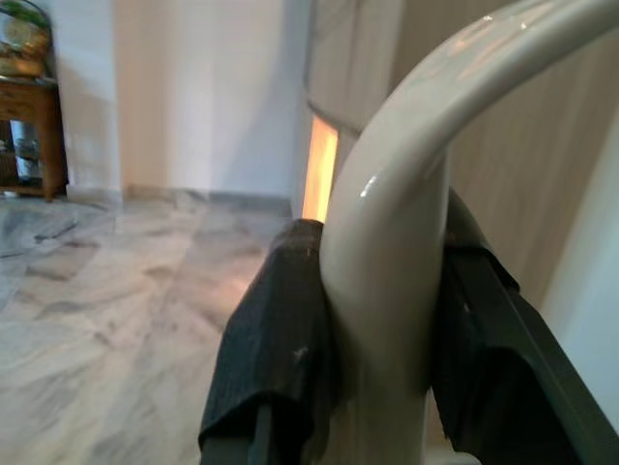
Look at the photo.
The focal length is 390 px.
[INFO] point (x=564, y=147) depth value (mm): 735
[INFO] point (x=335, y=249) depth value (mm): 65
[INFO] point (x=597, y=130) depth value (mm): 728
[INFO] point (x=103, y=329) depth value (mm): 1298
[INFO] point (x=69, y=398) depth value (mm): 1033
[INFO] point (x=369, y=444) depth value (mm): 72
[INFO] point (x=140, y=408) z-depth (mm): 1026
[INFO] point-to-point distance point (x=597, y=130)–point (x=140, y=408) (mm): 1212
